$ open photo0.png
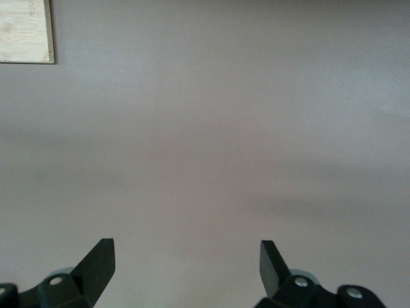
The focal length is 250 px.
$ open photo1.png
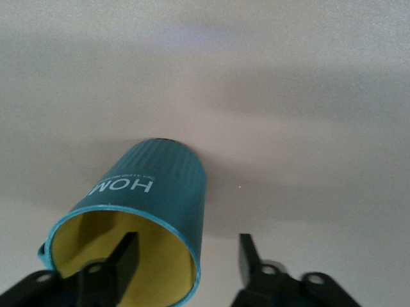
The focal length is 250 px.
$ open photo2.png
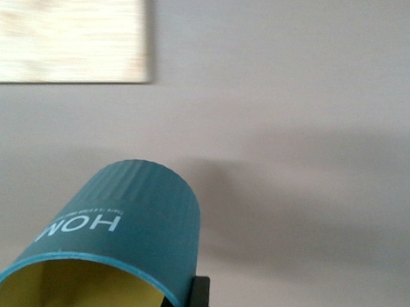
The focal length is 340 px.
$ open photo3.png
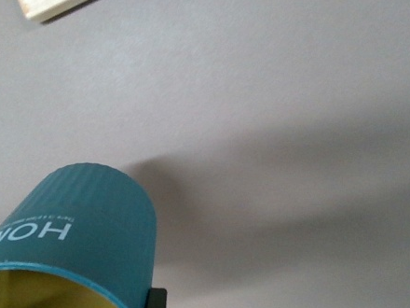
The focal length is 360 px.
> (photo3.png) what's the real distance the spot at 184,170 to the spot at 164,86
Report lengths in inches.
2.5 inches
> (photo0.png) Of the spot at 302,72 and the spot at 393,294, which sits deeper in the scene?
The spot at 393,294
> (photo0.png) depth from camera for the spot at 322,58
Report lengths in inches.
19.6 inches
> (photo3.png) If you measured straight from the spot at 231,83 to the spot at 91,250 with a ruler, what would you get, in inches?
6.6 inches
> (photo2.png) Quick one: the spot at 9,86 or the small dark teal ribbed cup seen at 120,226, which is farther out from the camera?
The spot at 9,86
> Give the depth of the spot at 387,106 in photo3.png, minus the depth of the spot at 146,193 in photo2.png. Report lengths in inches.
3.6 inches
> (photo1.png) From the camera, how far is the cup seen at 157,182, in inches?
5.7 inches
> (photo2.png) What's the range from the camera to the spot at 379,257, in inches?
11.8 inches
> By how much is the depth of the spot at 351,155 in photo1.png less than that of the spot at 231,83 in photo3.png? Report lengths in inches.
2.3 inches
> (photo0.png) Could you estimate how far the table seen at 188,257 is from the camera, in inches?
23.9 inches
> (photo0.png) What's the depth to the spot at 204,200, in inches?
22.6 inches
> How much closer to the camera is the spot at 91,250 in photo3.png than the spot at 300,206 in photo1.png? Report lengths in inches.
3.8 inches
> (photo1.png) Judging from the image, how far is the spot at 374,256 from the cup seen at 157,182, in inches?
9.2 inches
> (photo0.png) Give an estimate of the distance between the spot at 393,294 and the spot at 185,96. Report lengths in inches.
26.7 inches
